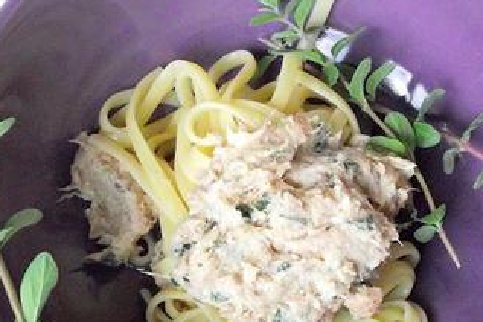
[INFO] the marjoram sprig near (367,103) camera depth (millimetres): 569
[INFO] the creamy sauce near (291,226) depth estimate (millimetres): 523
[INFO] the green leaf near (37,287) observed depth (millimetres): 475
